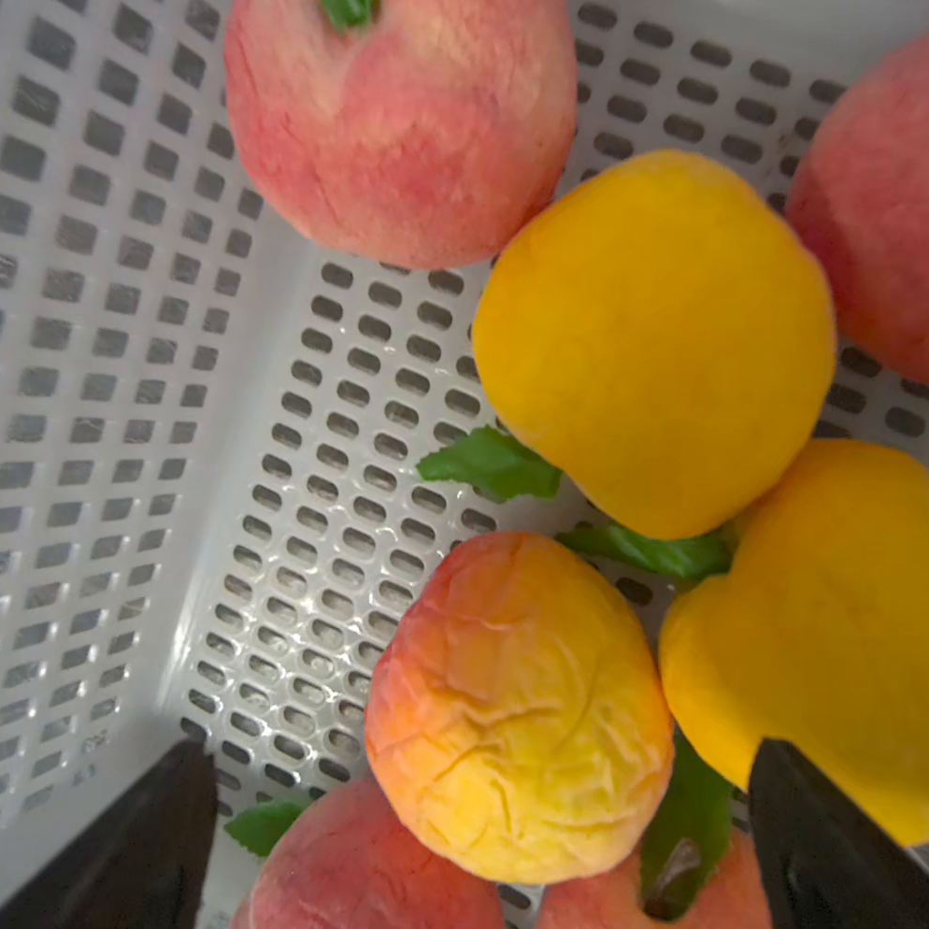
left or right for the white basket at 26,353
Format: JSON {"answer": "left"}
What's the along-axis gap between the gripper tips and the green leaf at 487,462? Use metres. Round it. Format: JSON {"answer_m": 0.08}
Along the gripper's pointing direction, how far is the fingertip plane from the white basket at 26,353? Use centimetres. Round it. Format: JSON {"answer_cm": 6}
